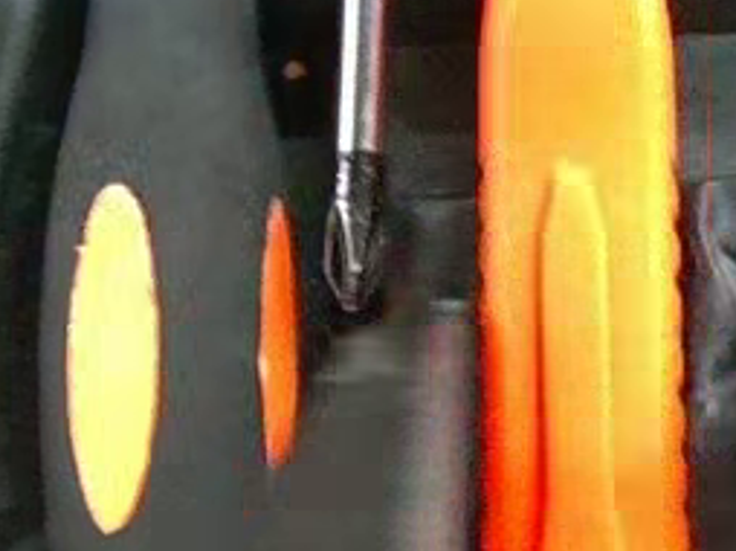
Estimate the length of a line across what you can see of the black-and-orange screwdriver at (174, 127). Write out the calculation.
True span ≈ 1.9 cm
Edge pixels: (65, 127), (273, 127)
Apparent span = 273 - 65 = 208 px
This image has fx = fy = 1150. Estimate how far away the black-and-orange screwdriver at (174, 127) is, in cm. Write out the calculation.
Depth = focal length × true span / apparent span = 1150 × 1.9 / 208 = 10.5 cm
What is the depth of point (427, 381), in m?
0.088
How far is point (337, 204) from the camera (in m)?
0.111
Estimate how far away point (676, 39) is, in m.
0.118
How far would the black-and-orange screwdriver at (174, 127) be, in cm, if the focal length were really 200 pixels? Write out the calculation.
Depth = focal length × true span / apparent span = 200 × 1.9 / 208 = 1.8 cm
